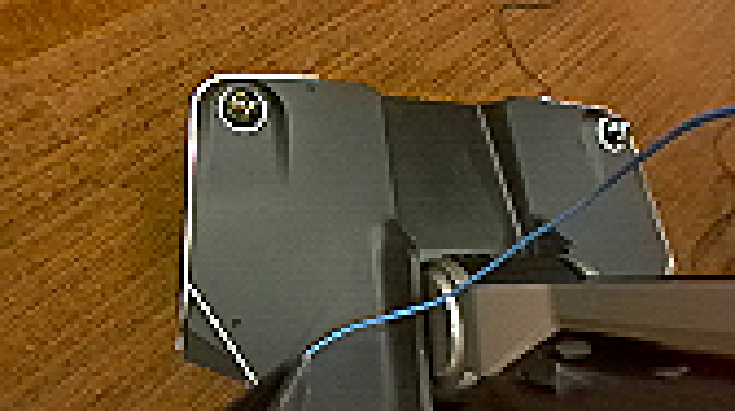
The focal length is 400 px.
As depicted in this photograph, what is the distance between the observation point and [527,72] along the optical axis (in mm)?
975

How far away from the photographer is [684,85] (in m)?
1.134

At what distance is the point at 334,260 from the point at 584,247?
13.80 inches

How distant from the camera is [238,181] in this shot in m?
0.418

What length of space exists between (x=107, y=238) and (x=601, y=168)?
0.786 meters

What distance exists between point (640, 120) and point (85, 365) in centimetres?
133.4

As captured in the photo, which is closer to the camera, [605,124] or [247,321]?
[247,321]

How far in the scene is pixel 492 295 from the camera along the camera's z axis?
12.81 inches

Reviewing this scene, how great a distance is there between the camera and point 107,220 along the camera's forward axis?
0.661 m

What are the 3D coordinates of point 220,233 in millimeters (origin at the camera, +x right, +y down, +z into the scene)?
(-147, 28, 399)

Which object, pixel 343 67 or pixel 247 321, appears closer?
pixel 247 321

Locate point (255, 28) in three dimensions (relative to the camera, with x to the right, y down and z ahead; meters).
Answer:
(-0.219, -0.349, 0.779)

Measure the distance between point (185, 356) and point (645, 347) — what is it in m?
0.388

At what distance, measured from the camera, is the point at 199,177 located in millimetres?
409

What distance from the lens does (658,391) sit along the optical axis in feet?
0.654

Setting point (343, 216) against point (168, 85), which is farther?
point (168, 85)

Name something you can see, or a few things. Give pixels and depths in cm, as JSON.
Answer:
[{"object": "wood floor", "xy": [98, 198], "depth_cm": 66.2}]

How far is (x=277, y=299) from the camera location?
0.392 metres
